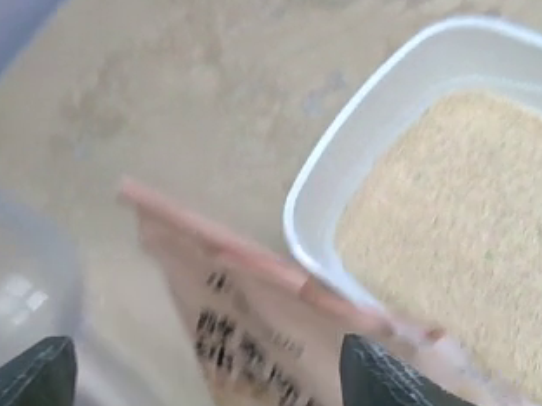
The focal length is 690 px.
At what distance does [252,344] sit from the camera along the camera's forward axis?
385 mm

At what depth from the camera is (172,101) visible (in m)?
0.74

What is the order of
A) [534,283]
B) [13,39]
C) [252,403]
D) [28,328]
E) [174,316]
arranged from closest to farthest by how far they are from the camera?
[28,328], [252,403], [534,283], [174,316], [13,39]

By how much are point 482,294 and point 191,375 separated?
0.850ft

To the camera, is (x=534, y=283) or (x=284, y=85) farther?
(x=284, y=85)

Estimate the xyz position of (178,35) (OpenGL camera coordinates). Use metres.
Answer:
(-0.105, 0.186, -0.778)

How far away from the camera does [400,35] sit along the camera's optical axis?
0.73 m

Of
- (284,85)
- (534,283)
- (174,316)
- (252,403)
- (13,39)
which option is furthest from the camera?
(13,39)

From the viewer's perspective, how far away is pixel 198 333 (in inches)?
16.10

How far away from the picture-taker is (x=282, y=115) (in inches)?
27.84

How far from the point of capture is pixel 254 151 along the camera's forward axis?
0.69 meters

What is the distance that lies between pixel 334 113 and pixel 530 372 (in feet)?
1.00

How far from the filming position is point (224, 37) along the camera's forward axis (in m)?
0.77

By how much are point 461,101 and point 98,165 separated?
0.37 meters

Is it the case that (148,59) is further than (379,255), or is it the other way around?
(148,59)

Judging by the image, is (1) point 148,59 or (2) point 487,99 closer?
(2) point 487,99

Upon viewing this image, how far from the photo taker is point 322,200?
613 mm

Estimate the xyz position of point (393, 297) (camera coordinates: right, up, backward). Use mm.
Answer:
(105, -82, -596)

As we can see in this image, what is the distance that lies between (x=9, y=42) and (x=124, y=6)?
15.1cm

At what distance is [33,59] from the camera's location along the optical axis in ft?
2.63

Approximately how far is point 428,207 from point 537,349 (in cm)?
15.3

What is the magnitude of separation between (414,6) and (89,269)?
0.43 metres

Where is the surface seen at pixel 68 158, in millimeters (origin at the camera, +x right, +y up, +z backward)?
(-219, 48, -729)
